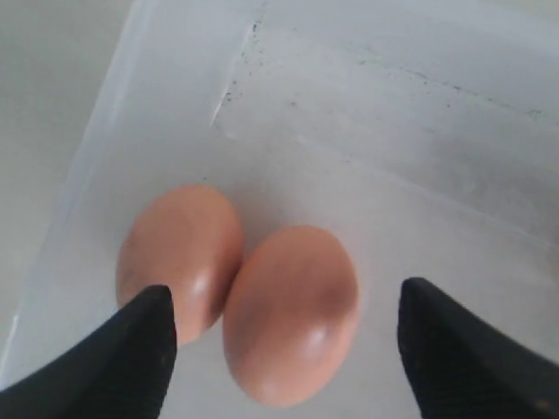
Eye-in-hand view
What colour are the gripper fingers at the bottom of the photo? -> Black or very dark grey
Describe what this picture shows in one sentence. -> Two smooth, rounded objects that look like eggs sit side by side in a pale, shallow container, with two dark gripper fingers at the bottom edge.
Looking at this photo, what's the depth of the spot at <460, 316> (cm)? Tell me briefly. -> It's about 9.4 cm away.
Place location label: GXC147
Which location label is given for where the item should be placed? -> The location label given is GXC147.
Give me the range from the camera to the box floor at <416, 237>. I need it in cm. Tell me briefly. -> 15.9 cm, roughly.
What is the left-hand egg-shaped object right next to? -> It is right next to another egg-shaped object.
